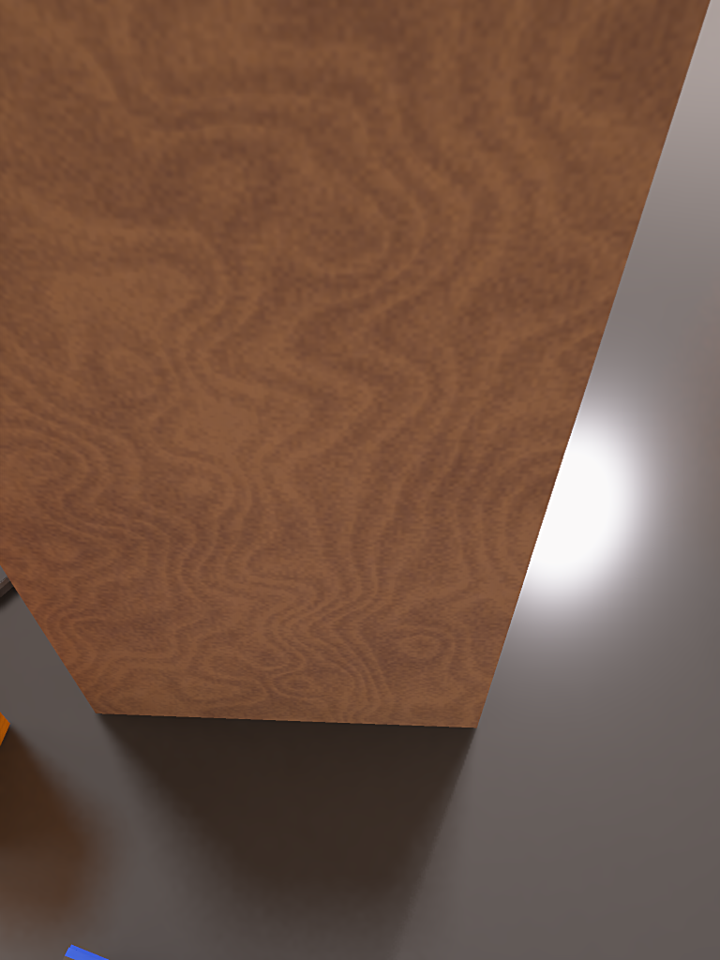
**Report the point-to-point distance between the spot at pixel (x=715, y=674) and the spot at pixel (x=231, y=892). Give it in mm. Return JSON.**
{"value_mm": 238}

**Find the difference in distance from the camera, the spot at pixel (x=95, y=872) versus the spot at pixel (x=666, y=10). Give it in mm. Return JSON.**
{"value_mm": 166}

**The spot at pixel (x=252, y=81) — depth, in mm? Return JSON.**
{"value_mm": 121}

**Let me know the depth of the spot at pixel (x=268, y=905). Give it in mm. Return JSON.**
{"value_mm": 269}

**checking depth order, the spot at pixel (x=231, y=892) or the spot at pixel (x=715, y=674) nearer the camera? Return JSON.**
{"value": "spot at pixel (x=231, y=892)"}

